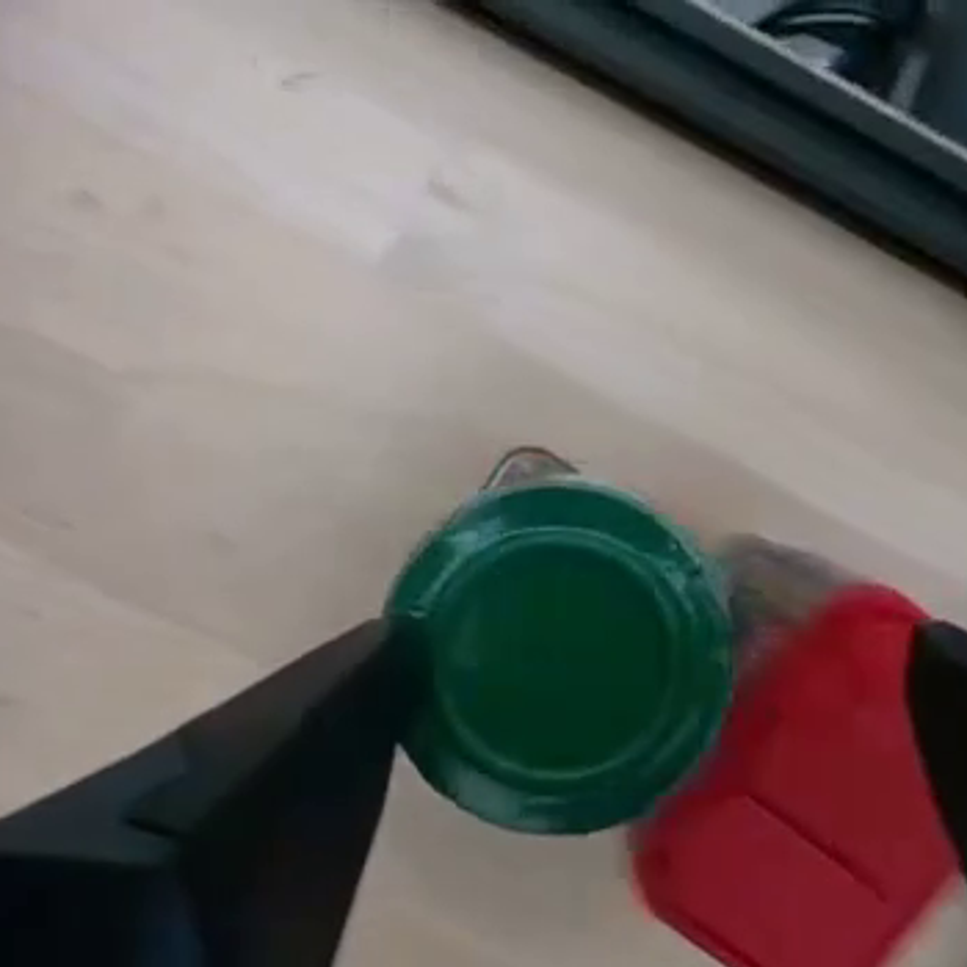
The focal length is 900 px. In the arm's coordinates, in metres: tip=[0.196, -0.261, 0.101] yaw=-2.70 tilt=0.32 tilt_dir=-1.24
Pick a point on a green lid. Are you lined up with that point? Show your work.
Green lid: at (556, 598)
Where the gripper would land: (655, 654)
Gap right in the image ~ -0.013 m
Gap up in the image ~ 0.007 m
Image right, in the arm's axes = (cos(yaw), sin(yaw)) = (cos(-2.70), sin(-2.70)) = (-0.904, -0.427)
Image up, in the arm's axes = (-sin(yaw), cos(yaw)) = (0.427, -0.904)
Move = gap right * image right + gap up * image up = -0.013 * (-0.904, -0.427) + 0.007 * (0.427, -0.904) = (0.015, -0.001) m
Goal = tip + move = (0.196, -0.261) + (0.015, -0.001) = (0.211, -0.262) m
Distance to move = sqrt(0.015**2 + (-0.001)**2) = 0.015 m
Lined up (within 0.02 m)? 0.015 < 0.02, so yes
